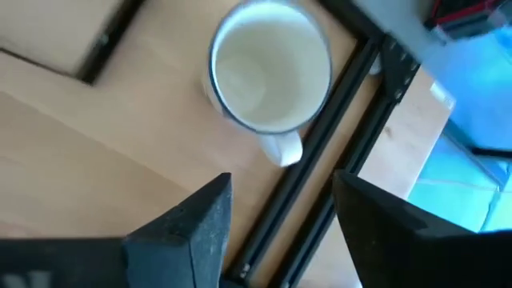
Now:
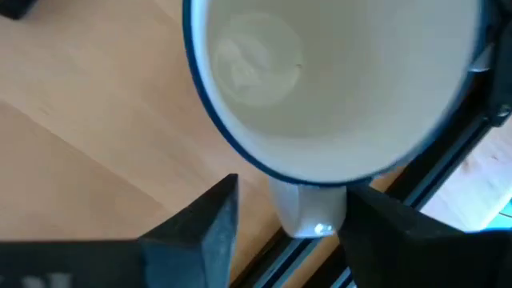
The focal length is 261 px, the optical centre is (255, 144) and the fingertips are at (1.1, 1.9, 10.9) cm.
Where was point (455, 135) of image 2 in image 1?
[372, 114]
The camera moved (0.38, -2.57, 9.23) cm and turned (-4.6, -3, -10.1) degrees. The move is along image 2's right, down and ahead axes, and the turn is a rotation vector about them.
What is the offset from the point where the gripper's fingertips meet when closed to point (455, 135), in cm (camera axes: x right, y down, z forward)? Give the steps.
Match in image 1: (372, 114)
Lens distortion: small
With the camera's turn undone = (372, 114) rotated by (4.6, 3, 10.1) degrees = (395, 115)
Shift in x = 395 - 455 = -60 px
Pixels from centre = 395 - 255 = 140 px
Depth = (focal length × move right - pixels from centre × move ahead) / shift = (261 × 0.38 - 140 × 9.23) / (-60) = (99.18 - 1292.2) / (-60) = -1193.02 / (-60) = 19.9 cm
Right of the camera ≈ 15.5 cm
Down from the camera ≈ -0.7 cm
Offset = (right, down, depth) - fingertips = (15.5, -0.7, 19.9) - (1.1, 1.9, 10.9) = (14.4, -2.6, 9.0) cm
Would closing now pinch that exact spot? no
